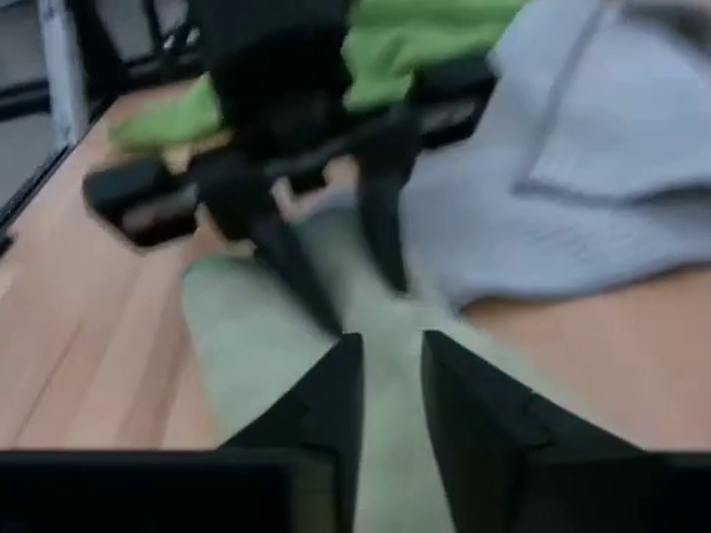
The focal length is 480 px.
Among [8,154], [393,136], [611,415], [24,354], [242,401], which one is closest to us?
[611,415]

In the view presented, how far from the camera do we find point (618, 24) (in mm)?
317

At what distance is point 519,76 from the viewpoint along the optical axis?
0.287m

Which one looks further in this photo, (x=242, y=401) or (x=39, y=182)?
(x=39, y=182)

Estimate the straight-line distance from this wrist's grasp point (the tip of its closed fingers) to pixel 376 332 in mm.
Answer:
93

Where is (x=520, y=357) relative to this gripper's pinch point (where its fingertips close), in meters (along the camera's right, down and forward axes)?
(0.056, 0.016, 0.077)

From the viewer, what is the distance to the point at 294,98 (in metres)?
0.215

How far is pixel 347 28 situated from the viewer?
0.596 feet

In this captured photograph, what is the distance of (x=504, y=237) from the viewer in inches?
9.20

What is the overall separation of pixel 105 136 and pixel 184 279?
0.276 metres

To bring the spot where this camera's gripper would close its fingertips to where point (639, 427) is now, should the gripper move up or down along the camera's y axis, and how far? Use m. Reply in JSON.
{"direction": "down", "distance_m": 0.034}

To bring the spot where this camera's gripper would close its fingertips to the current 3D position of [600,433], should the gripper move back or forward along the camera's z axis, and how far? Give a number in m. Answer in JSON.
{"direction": "back", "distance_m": 0.046}

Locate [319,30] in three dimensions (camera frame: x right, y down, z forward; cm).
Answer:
(-1.3, -8.6, 17.4)

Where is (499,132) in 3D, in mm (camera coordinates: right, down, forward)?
(84, -78, 282)

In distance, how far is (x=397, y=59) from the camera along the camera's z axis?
0.345 metres

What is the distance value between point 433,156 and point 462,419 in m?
0.236

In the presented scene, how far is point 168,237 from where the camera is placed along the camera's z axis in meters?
0.245

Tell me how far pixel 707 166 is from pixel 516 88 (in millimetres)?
112

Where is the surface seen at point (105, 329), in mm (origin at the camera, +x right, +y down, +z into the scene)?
(-130, 33, 245)

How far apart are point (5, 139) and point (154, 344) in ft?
1.370

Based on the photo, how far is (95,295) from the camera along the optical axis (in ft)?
0.877

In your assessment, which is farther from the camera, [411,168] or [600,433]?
[411,168]

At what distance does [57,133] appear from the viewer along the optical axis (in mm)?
479

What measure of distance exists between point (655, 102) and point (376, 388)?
0.730 ft

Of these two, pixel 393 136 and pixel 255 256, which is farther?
pixel 255 256

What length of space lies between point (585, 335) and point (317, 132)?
0.466 ft

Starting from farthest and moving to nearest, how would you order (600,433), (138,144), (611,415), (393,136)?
(138,144), (393,136), (611,415), (600,433)
